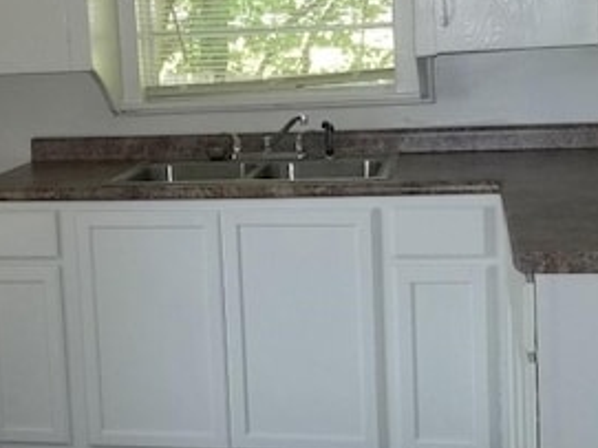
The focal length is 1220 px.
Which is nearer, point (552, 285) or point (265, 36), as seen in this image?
point (552, 285)

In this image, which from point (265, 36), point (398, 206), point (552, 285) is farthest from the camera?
point (265, 36)

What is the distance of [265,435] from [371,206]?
0.73m

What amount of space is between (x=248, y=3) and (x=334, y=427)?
1.37 metres

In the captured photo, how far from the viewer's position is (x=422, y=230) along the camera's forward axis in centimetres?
330

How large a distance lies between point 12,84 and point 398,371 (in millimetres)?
1651

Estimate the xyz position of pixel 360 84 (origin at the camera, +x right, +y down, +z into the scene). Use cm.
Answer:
(19, -44, 384)

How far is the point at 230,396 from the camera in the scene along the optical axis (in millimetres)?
3482

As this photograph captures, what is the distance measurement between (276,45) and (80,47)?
64 centimetres

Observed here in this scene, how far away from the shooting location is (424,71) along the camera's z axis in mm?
3687

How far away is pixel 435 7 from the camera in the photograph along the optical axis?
3478 millimetres

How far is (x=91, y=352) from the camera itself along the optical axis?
3538 mm

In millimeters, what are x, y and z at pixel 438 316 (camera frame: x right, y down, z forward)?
(370, 246, 3326)

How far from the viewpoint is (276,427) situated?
137 inches

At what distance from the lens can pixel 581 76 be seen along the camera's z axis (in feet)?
12.4

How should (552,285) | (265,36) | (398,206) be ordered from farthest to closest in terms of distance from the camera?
1. (265,36)
2. (398,206)
3. (552,285)

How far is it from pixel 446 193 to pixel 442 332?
0.38m

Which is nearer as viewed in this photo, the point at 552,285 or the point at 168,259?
the point at 552,285

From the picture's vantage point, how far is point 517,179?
325 cm

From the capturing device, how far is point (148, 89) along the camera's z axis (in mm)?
3989

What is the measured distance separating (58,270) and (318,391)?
2.68ft

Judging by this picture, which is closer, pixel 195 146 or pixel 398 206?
pixel 398 206

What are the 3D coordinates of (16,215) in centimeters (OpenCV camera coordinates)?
(-81, -2, 349)
